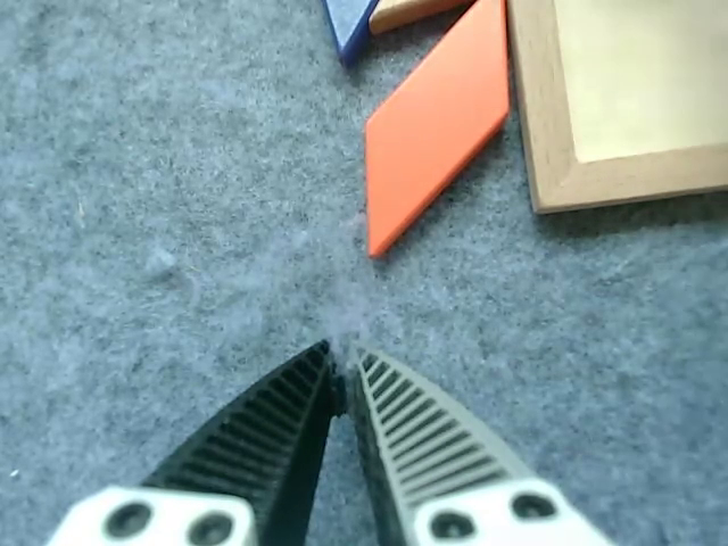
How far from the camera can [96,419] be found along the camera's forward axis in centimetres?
14.4

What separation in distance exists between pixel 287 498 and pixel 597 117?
0.111 meters

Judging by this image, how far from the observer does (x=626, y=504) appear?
124 mm

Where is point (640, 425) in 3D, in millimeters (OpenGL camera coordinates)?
(67, -37, -124)

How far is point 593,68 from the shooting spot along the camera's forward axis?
0.421 ft

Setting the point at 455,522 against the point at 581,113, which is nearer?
the point at 455,522

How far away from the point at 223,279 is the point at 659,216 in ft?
0.372

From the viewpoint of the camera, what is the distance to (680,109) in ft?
0.410

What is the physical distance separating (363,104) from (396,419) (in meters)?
0.085

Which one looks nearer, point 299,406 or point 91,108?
point 299,406

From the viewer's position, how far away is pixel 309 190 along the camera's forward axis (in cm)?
14.0

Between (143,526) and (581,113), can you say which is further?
(581,113)

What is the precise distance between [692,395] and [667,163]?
5.6cm

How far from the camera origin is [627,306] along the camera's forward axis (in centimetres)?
12.7

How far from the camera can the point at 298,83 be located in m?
0.142

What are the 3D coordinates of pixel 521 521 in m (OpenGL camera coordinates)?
(0.021, -0.034, -0.070)

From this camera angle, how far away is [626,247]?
128 millimetres

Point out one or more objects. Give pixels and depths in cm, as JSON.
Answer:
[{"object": "orange parallelogram", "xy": [438, 126], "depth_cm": 12.6}]
